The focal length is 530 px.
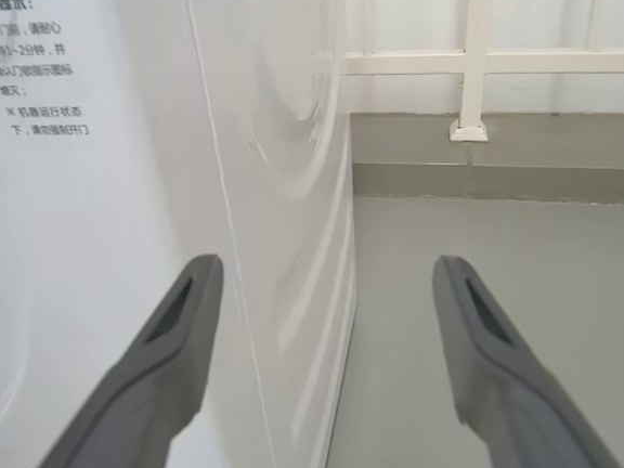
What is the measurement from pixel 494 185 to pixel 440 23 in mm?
375

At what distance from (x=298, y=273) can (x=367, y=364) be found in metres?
0.352

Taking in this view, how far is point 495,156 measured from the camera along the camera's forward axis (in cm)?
105.8

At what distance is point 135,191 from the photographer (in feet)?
0.615

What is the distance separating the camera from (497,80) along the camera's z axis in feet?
3.934

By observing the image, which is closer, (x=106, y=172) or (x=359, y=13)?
(x=106, y=172)

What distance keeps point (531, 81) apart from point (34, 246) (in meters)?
1.198

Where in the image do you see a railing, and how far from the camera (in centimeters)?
(594,61), 104.1 centimeters

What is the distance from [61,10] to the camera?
157 mm

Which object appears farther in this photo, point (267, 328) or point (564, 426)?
point (267, 328)

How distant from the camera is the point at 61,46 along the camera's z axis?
0.163 m

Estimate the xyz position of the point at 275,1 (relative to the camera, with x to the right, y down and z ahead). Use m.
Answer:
(-0.022, -0.138, 0.312)

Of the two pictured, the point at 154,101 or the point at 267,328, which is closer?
the point at 154,101

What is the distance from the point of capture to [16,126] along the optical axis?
182 millimetres

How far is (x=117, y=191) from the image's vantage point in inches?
7.43

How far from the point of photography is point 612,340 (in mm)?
720

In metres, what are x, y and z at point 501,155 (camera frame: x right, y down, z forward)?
(0.378, -0.157, 1.064)

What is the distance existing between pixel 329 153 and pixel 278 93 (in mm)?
198
